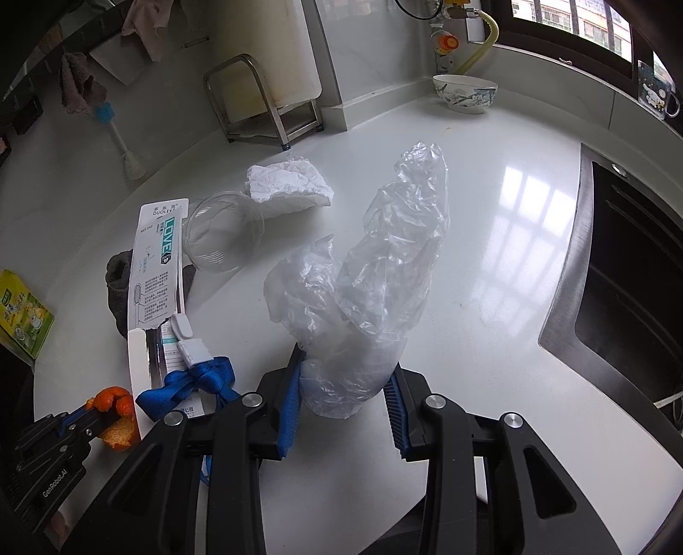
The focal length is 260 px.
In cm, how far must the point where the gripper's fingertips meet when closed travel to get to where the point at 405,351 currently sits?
3.9

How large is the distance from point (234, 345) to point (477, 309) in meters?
0.165

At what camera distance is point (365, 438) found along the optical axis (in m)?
0.123

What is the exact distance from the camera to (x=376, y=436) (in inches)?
4.83

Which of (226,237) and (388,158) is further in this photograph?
(388,158)

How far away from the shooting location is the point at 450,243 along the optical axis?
18.6 centimetres

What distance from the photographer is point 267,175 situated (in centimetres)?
20.7

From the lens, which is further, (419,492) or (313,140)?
(313,140)

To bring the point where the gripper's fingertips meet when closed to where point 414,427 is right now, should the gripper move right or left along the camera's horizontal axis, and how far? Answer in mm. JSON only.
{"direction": "right", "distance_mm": 19}

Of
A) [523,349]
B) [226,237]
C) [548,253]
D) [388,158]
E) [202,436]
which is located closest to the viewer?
[202,436]

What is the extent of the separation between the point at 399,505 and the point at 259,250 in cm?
21.6

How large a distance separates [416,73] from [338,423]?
59.0 centimetres

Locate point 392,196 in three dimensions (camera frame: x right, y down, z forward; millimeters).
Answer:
(19, -36, 95)

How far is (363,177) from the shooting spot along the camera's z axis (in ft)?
0.843

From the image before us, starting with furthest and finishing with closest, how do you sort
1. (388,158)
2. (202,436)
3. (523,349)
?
(388,158)
(523,349)
(202,436)

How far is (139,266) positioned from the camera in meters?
0.165

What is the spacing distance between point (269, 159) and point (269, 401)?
1.163 feet

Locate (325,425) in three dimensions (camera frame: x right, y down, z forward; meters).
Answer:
(-0.010, 0.074, 0.131)

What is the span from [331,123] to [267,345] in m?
0.351

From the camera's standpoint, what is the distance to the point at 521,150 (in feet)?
0.826

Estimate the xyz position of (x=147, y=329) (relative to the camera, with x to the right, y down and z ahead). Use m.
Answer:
(-0.135, 0.026, 0.142)

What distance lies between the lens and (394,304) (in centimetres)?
8.5

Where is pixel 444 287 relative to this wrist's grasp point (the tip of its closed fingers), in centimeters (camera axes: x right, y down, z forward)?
(6.6, -3.9, 3.6)

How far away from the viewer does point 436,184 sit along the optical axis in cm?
9.2

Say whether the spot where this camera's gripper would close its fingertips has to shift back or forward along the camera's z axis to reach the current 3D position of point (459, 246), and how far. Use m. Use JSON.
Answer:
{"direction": "forward", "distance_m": 0.053}

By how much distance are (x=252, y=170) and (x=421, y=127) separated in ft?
0.843
